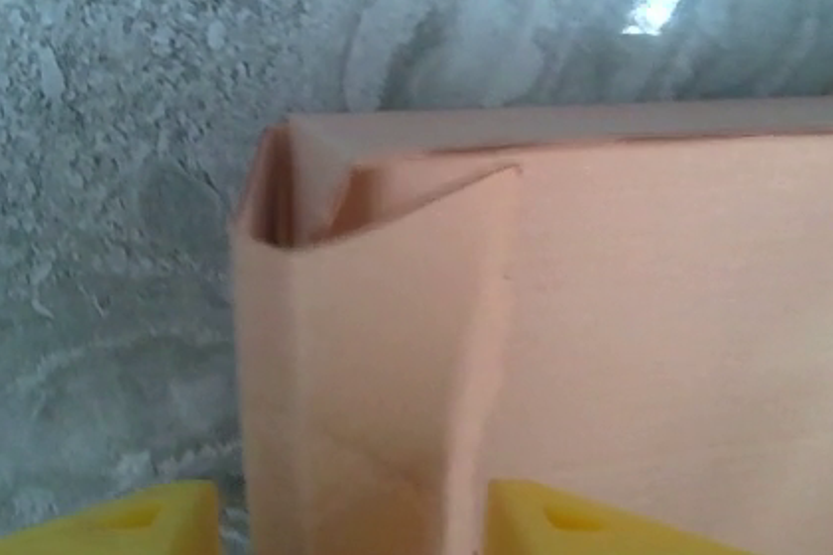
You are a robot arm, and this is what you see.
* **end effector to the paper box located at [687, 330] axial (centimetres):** 3.6
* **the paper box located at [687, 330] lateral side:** right
